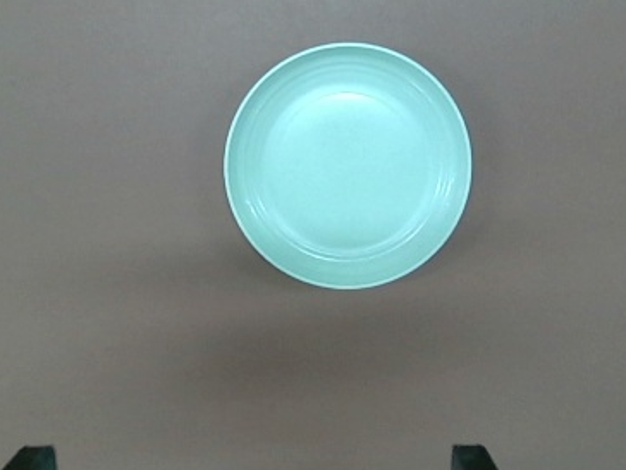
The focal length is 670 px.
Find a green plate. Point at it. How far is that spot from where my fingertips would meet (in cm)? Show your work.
Where the fingertips would meet: at (256, 459), depth ≈ 16.4 cm
Green plate: at (348, 157), depth ≈ 55.1 cm
Forward = object depth - fingertip depth = 55.1 - 16.4 = 38.7 cm
Right of the fingertips ≈ 5.2 cm
Down from the fingertips ≈ -10.3 cm
Distance = √(forward² + right² + down²) = √(38.7² + 5.2² + (-10.3)²) = 40.4 cm
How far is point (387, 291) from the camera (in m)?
0.575
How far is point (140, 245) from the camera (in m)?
0.573
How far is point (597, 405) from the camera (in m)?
0.589
